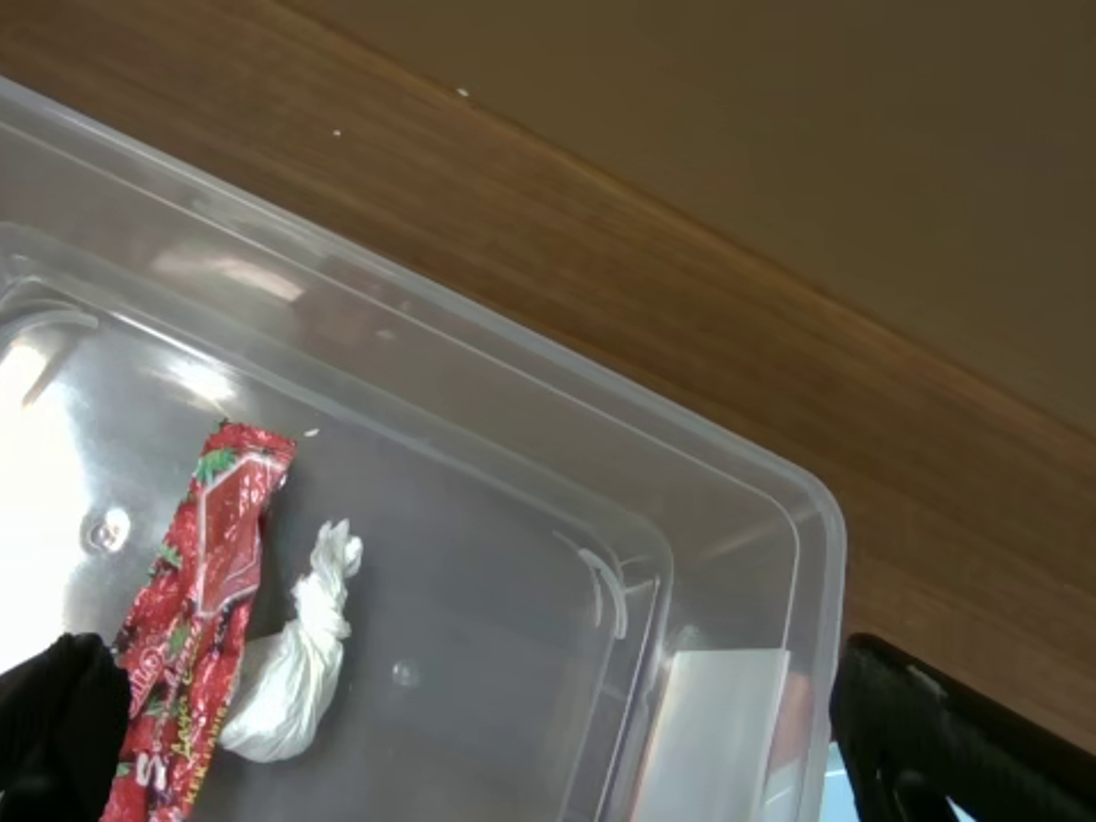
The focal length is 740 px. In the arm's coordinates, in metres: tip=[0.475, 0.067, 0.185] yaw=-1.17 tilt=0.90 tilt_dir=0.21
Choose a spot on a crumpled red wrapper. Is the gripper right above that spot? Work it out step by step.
Crumpled red wrapper: pixel (195, 606)
Where the gripper would land: (352, 720)
Offset right in the image ≈ -0.056 m
Offset up in the image ≈ 0.032 m
Image right, in the arm's axes = (cos(yaw), sin(yaw)) = (cos(-1.17), sin(-1.17)) = (0.390, -0.921)
Image up, in the arm's axes = (-sin(yaw), cos(yaw)) = (0.921, 0.390)
Move = offset right · image right + offset up · image up = -0.056 · (0.390, -0.921) + 0.032 · (0.921, 0.390) = (0.008, 0.064) m
New position = tip + move = (0.475, 0.067) + (0.008, 0.064) = (0.483, 0.131) m
Length of the move = √(0.008² + 0.064²) = 0.064 m
Lined up (within 0.02 m)? 0.064 ≥ 0.02, so no
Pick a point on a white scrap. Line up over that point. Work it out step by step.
White scrap: pixel (297, 663)
Where the gripper would land: (352, 720)
Offset right in the image ≈ -0.021 m
Offset up in the image ≈ 0.017 m
Image right, in the arm's axes = (cos(yaw), sin(yaw)) = (cos(-1.17), sin(-1.17)) = (0.390, -0.921)
Image up, in the arm's axes = (-sin(yaw), cos(yaw)) = (0.921, 0.390)
Move = offset right · image right + offset up · image up = -0.021 · (0.390, -0.921) + 0.017 · (0.921, 0.390) = (0.007, 0.026) m
New position = tip + move = (0.475, 0.067) + (0.007, 0.026) = (0.482, 0.093) m
Length of the move = √(0.007² + 0.026²) = 0.027 m
Lined up already (within 0.02 m)? 0.027 ≥ 0.02, so no
